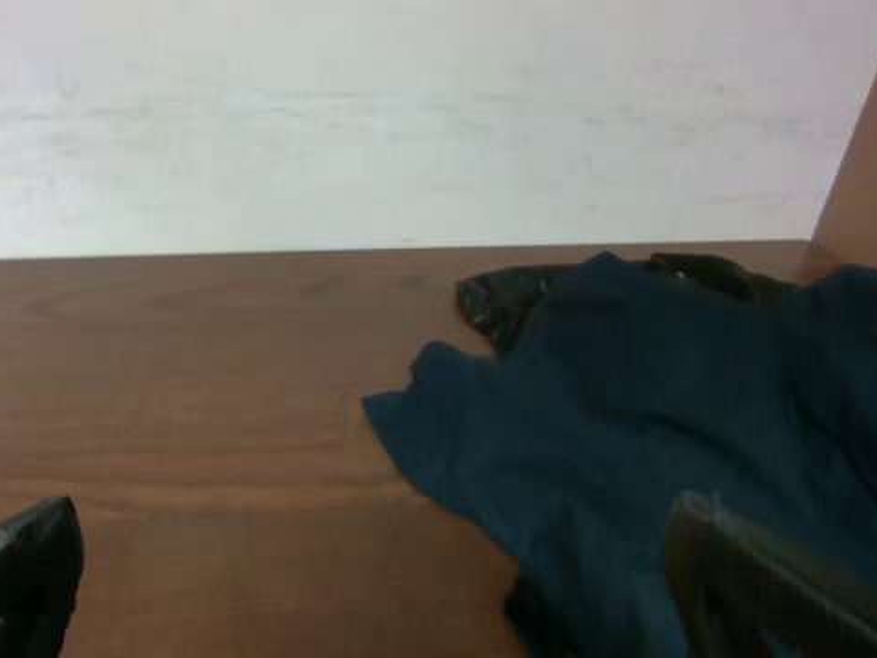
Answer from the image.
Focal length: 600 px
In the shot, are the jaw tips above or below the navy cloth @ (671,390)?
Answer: below
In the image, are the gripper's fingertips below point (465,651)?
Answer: no
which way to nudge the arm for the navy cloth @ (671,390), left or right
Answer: right
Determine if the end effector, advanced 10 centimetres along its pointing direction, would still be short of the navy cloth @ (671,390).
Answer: yes
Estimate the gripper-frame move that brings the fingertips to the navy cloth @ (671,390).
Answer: 17.2 centimetres to the right, then 10.1 centimetres down, then 22.0 centimetres forward
